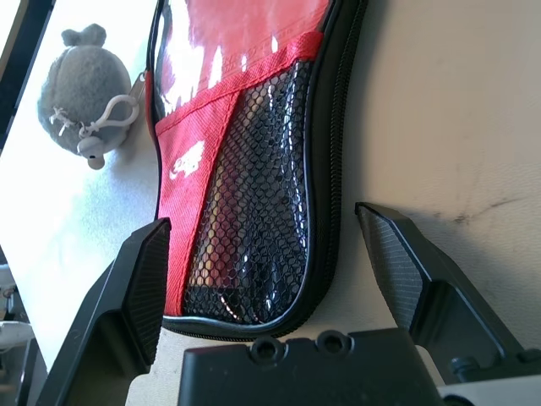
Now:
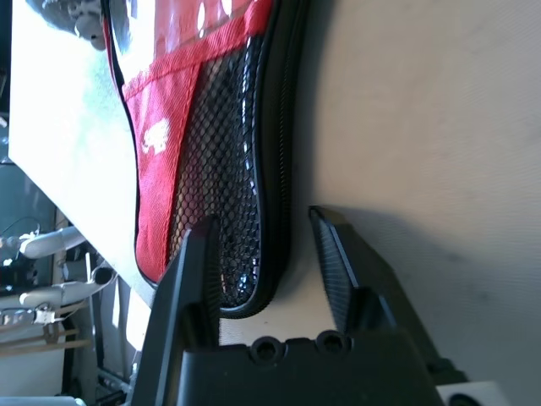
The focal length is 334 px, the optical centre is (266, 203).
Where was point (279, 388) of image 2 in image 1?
on the gripper
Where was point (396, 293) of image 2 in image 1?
on the gripper
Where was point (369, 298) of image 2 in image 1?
on the gripper
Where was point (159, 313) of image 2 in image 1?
on the gripper
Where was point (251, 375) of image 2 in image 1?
on the gripper
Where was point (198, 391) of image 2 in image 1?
on the gripper
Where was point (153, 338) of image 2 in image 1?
on the gripper
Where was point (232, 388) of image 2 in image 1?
on the gripper
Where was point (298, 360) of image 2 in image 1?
on the gripper
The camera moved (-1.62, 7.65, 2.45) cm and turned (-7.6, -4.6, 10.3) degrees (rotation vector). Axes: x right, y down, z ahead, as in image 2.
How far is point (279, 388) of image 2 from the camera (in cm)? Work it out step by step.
Match in image 1: it moves with the camera, so can't triangulate
Depth ~ 5.8 cm
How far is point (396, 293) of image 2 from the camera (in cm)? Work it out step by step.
Match in image 1: it moves with the camera, so can't triangulate
Depth ~ 8.7 cm
